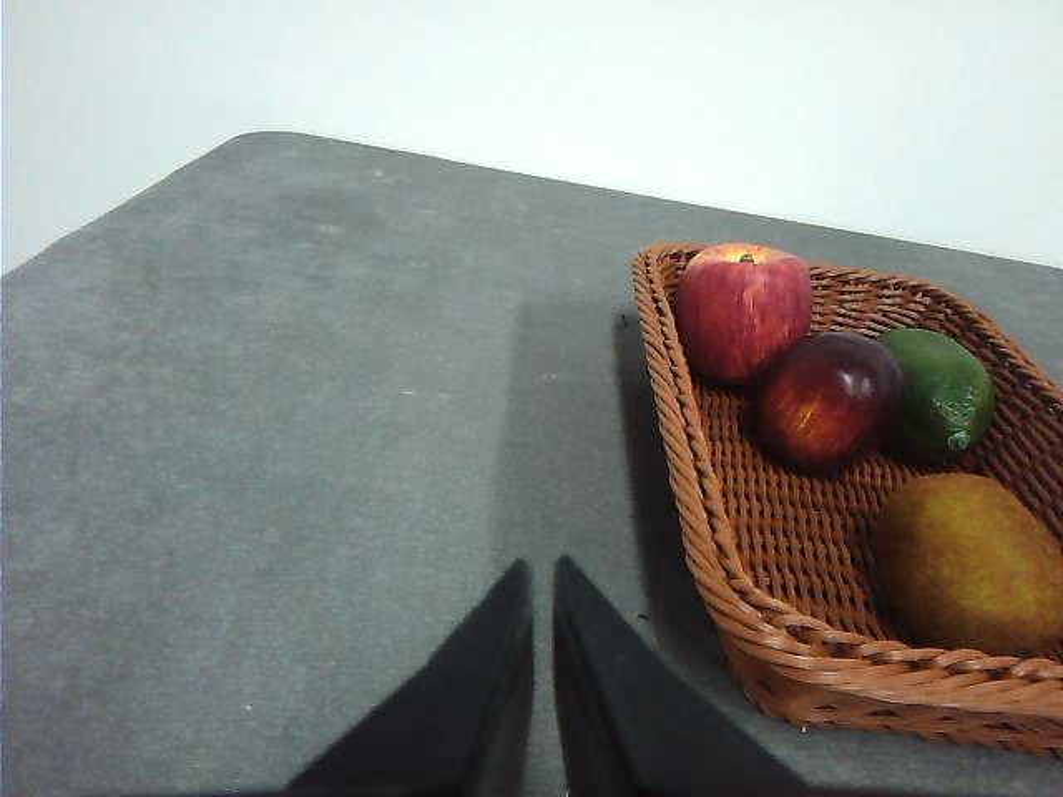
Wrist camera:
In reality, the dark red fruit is 6.9 cm wide.
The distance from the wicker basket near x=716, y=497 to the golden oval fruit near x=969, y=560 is 8.6 cm.
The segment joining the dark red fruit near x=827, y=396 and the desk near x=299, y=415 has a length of 23.2 cm.
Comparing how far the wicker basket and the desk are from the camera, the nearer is the wicker basket.
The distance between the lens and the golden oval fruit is 24.5 cm.
